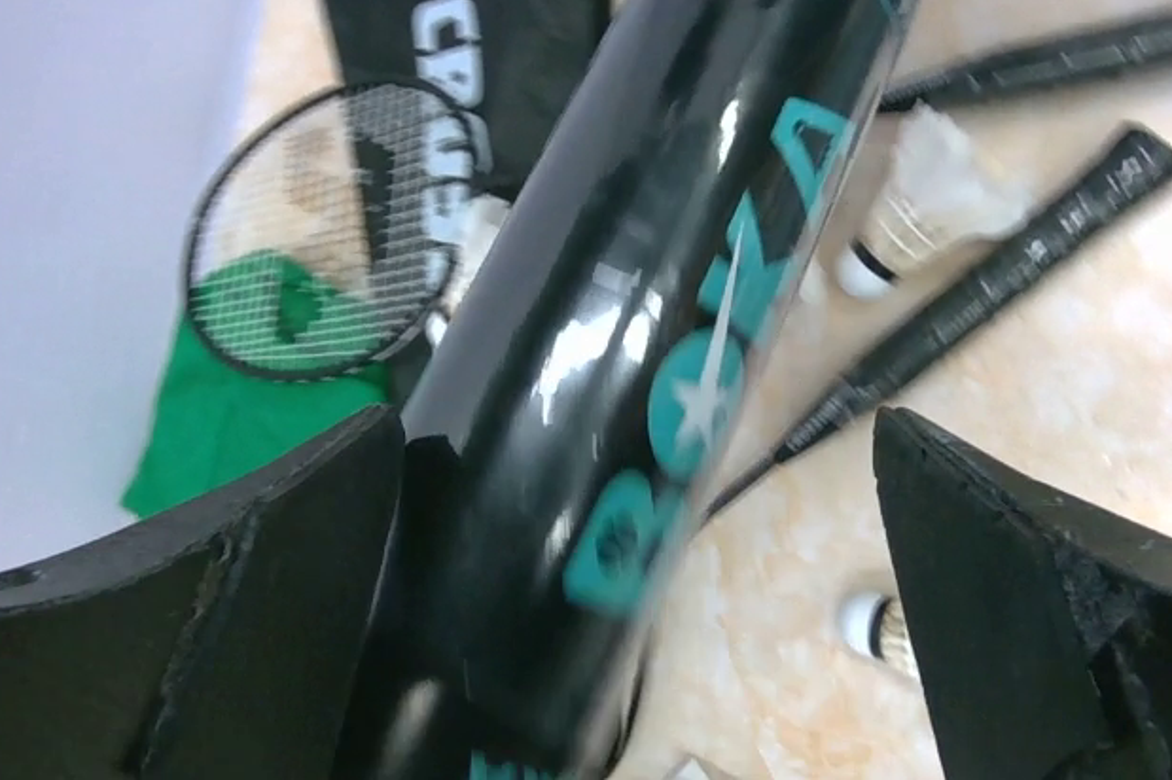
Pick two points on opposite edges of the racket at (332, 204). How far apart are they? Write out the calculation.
Real size ≈ 19.7 cm
Edge pixels: (289, 378), (363, 83)
Apparent size = √((363 - 289)² + (378 - 83)²) = 304 px
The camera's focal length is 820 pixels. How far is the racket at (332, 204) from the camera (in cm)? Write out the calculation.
Depth = focal length · real size / apparent size = 820 · 19.7 / 304 = 53.1 cm
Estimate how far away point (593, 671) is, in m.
0.141
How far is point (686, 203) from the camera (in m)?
0.153
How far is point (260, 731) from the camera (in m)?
0.094
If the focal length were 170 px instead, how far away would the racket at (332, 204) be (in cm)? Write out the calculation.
Depth = focal length · real size / apparent size = 170 · 19.7 / 304 = 11.0 cm
